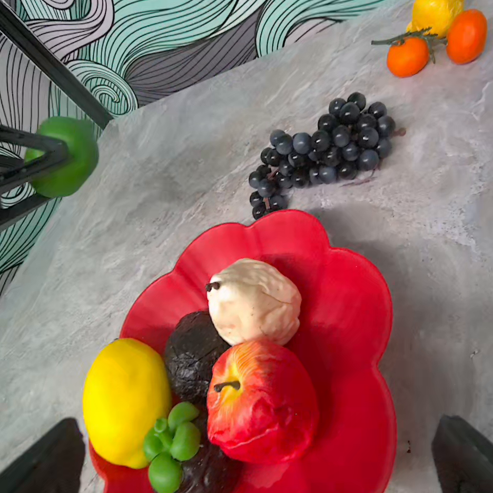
> Is the red apple at <262, 397>'s width under 14 cm? Yes or no?
yes
